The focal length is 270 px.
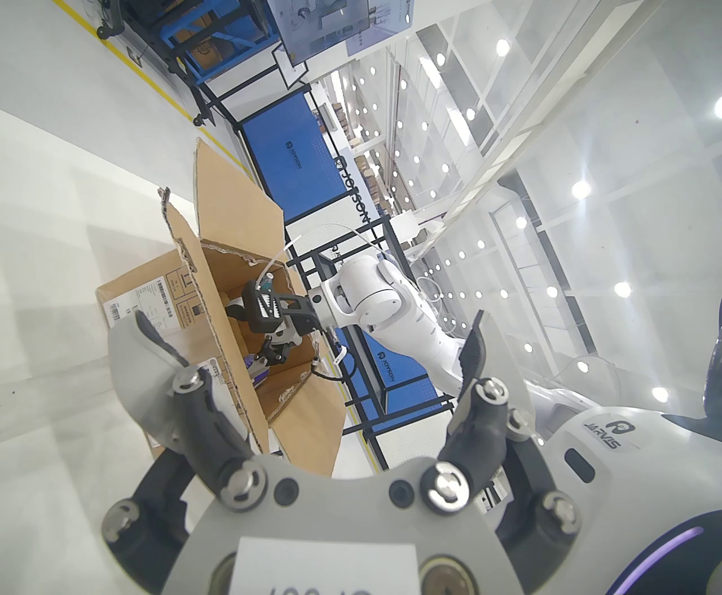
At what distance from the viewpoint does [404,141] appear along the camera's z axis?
5501 mm

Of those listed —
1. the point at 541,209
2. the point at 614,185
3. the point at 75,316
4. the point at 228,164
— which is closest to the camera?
the point at 75,316

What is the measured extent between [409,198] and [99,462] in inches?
244.87

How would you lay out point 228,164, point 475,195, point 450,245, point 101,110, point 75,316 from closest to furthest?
point 75,316 < point 228,164 < point 101,110 < point 475,195 < point 450,245

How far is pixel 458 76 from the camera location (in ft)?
13.450

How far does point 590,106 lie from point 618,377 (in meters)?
4.129

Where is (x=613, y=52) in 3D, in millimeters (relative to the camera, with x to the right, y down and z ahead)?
(2901, -2702, 2481)

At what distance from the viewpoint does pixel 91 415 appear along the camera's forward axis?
271 mm

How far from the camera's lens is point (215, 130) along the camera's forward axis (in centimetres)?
276.5

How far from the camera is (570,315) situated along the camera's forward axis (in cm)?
451.3

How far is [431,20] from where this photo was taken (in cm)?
298.9

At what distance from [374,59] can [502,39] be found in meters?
2.082

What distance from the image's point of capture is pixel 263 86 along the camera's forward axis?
10.103ft

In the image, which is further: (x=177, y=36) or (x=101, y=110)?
(x=177, y=36)

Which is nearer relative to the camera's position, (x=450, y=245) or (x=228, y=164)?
(x=228, y=164)

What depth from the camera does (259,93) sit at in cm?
316.6

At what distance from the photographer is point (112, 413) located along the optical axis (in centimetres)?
29.4

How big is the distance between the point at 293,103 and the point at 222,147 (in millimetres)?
1226

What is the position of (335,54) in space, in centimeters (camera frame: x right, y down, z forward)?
(-11.1, -284.0, 295.0)

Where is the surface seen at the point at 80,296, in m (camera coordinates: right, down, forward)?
(-0.319, -0.007, 0.308)

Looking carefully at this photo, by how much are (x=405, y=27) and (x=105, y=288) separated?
4.289 m

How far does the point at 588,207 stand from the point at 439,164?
273.2 cm

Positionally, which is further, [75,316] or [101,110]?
[101,110]
